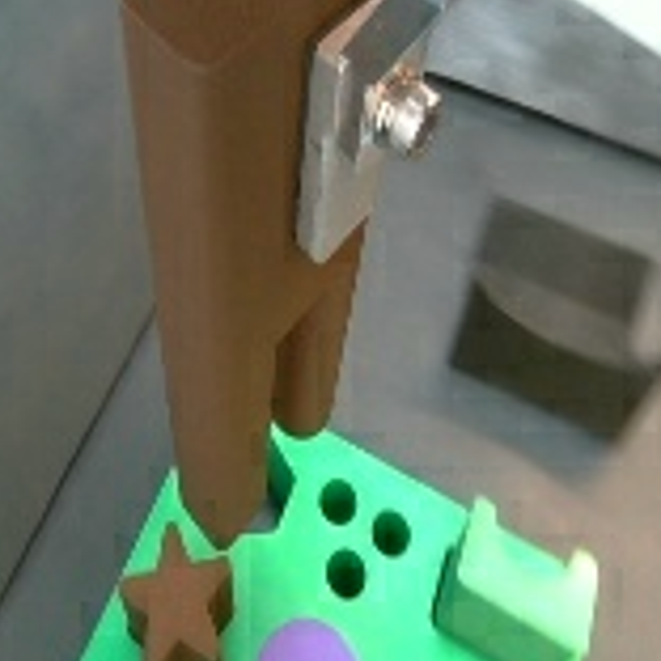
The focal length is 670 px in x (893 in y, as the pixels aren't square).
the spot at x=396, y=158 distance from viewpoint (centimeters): 58.6
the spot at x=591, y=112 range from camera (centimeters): 60.4
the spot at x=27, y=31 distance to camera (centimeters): 42.1
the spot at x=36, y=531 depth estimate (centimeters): 40.6
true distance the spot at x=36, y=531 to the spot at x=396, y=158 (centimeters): 36.8
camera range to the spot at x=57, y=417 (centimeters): 41.8
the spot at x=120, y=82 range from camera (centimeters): 47.5
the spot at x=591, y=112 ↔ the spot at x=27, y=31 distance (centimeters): 46.5
